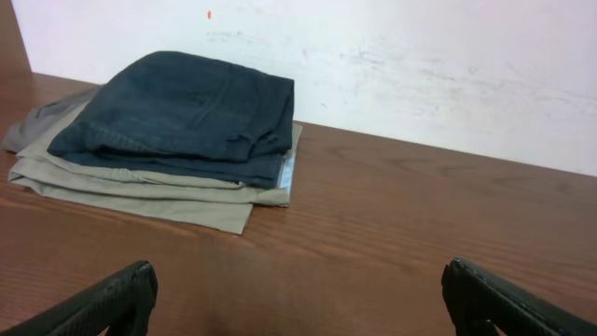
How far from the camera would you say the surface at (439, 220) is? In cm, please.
around 41.2 centimeters
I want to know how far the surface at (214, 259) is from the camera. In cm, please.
around 29.5 centimeters
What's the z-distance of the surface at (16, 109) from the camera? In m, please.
around 0.465 meters
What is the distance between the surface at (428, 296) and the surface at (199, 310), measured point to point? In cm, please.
around 21.9 centimeters
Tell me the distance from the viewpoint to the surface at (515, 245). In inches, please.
around 15.6 inches
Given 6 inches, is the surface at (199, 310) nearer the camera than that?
nope
